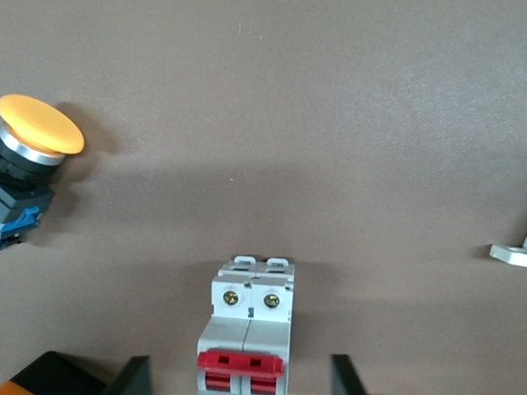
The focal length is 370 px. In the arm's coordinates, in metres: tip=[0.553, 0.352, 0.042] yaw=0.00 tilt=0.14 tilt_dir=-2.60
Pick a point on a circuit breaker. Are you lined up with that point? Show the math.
Circuit breaker: at (245, 360)
Where the gripper would land: (240, 367)
Offset right in the image: about 0.007 m
Offset up in the image: about 0.017 m
Image right, in the arm's axes = (cos(yaw), sin(yaw)) = (cos(0.00), sin(0.00)) = (1.000, 0.000)
Image up, in the arm's axes = (-sin(yaw), cos(yaw)) = (0.000, 1.000)
Move = offset right * image right + offset up * image up = 0.007 * (1.000, 0.000) + 0.017 * (0.000, 1.000) = (0.007, 0.017) m
Goal = tip + move = (0.553, 0.352) + (0.007, 0.017) = (0.560, 0.369) m
Distance to move = sqrt(0.007^2 + 0.017^2) = 0.018 m
Lined up (within 0.02 m)? 0.018 < 0.02, so yes
